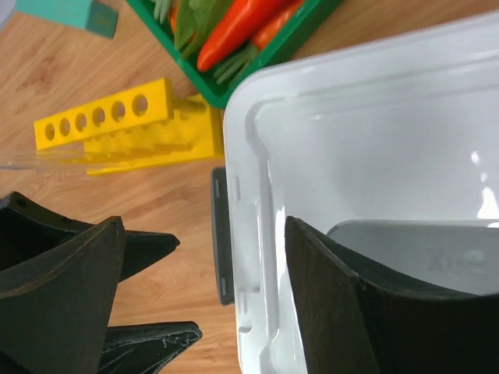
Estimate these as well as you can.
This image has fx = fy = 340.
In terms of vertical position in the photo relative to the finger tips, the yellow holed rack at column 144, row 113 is further up.
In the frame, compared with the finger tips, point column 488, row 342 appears lower.
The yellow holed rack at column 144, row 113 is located 22 centimeters from the end effector's fingertips.
